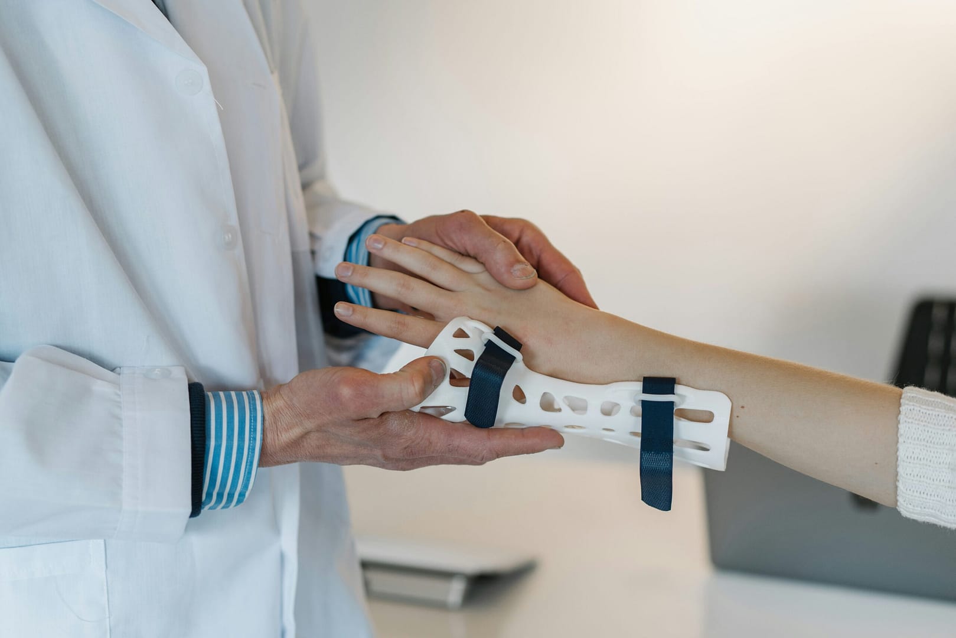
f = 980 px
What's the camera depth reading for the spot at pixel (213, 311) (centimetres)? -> About 53.9 centimetres.
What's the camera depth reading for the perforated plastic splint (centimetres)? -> About 61.4 centimetres.
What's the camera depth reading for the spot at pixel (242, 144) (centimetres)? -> About 59.3 centimetres.
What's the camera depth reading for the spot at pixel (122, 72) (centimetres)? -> About 51.3 centimetres.
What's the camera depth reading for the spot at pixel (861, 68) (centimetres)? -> About 84.0 centimetres.
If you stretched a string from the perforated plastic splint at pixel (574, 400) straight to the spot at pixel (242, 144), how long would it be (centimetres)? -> About 25.7 centimetres.
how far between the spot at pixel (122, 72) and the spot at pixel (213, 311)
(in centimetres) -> About 13.4 centimetres.
